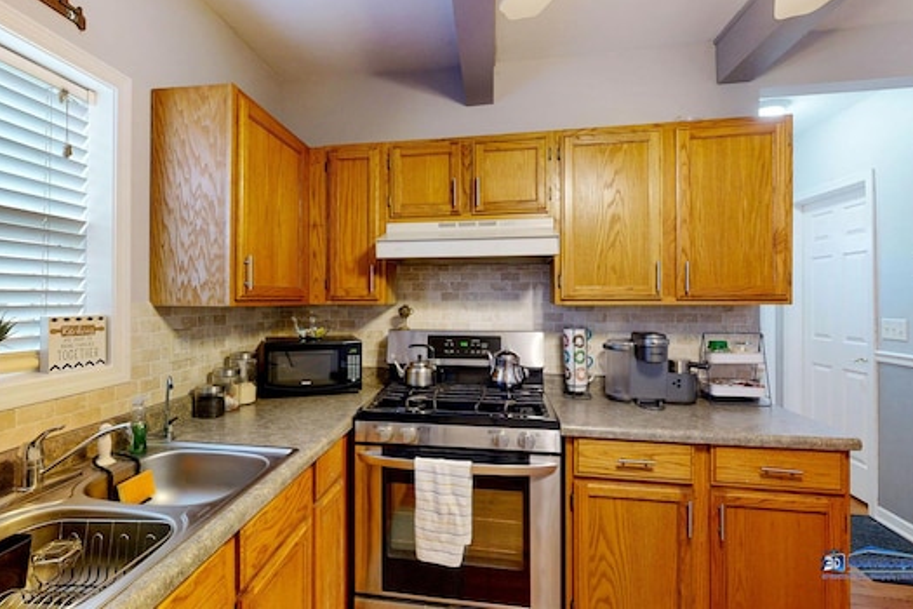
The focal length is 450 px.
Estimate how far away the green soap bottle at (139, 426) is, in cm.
142.8
